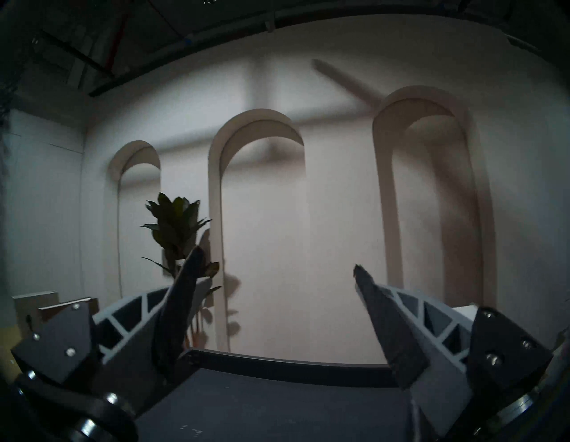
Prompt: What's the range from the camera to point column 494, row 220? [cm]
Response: Depth: 123.1cm.

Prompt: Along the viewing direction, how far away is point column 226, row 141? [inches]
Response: The depth is 75.6in.

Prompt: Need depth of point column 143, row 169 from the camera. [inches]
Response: 83.8in or so.

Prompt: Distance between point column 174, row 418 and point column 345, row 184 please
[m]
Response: Straight line: 1.465m.

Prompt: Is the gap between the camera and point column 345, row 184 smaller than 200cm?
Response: yep

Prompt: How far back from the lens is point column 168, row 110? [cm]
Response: Close to 188.6cm.

